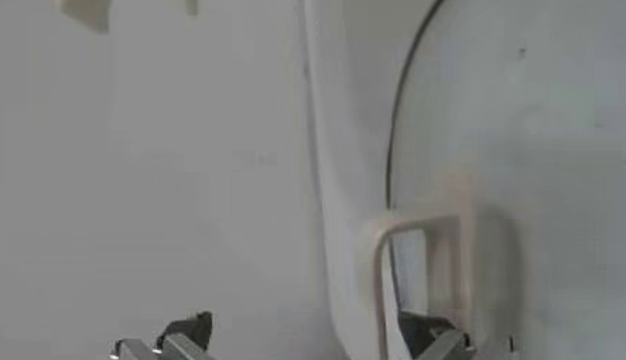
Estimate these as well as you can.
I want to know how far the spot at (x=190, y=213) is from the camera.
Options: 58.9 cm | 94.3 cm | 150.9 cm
58.9 cm
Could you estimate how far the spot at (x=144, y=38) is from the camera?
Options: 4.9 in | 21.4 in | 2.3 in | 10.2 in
21.4 in
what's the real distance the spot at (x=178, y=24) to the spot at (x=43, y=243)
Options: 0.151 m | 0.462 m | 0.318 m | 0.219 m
0.318 m
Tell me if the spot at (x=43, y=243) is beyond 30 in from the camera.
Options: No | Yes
No
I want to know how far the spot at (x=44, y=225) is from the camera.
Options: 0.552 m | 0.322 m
0.552 m
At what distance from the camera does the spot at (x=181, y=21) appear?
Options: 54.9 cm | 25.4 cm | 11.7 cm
54.9 cm
